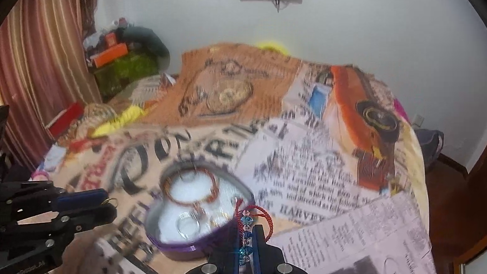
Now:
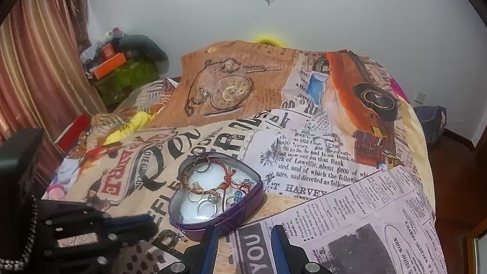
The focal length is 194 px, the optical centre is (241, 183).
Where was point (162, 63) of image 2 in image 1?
[163, 59]
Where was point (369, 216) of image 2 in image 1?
[369, 247]
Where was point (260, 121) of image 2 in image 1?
[256, 129]
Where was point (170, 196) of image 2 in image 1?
[148, 205]
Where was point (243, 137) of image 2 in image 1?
[236, 145]
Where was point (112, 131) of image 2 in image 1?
[103, 122]
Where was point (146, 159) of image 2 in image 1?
[129, 158]
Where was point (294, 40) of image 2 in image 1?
[299, 50]
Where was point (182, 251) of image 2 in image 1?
[157, 270]
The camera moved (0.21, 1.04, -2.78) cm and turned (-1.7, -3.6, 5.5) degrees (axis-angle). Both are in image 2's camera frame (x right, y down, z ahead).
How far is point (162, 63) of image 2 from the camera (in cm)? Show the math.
Same point in image 1: (163, 59)
Lens distortion: too large to triangulate
Estimated depth ≈ 141.1 cm
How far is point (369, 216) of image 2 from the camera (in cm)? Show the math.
Same point in image 1: (369, 247)
Lens distortion: too large to triangulate
Estimated depth ≈ 17.4 cm
